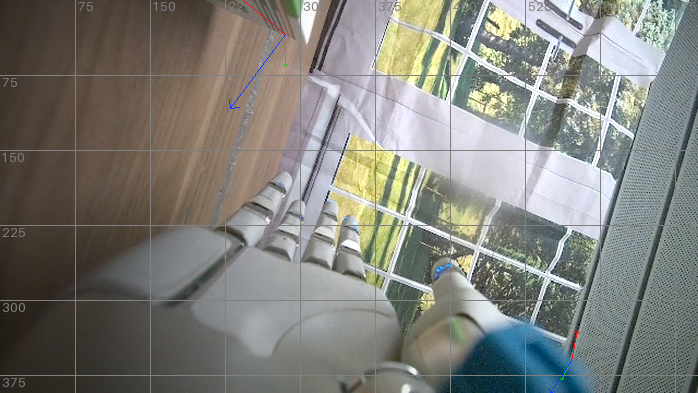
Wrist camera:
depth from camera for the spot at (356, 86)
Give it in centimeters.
56.4

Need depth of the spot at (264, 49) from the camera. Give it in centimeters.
29.1

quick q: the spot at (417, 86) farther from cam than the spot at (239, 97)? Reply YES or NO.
YES

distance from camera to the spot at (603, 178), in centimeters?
60.5

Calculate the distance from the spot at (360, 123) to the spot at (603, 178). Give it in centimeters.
61.6

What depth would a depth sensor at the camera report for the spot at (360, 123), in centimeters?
56.5

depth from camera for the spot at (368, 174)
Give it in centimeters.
57.0

